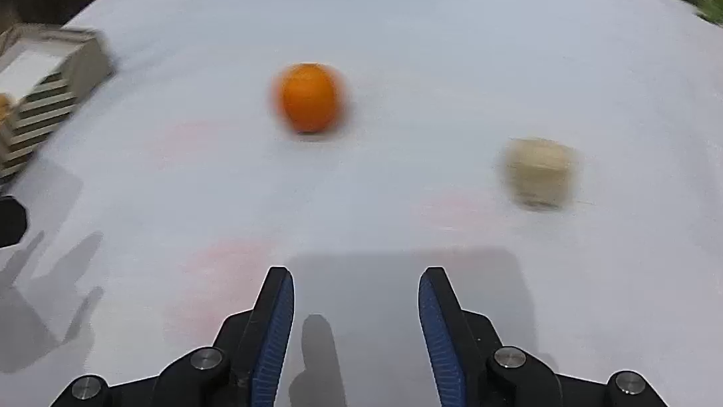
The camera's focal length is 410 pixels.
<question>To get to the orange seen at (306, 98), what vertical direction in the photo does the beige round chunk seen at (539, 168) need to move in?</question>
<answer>Up</answer>
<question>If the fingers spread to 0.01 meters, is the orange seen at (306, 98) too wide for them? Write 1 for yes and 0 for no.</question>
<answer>1</answer>
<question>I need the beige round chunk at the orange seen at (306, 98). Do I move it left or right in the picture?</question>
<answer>Left</answer>
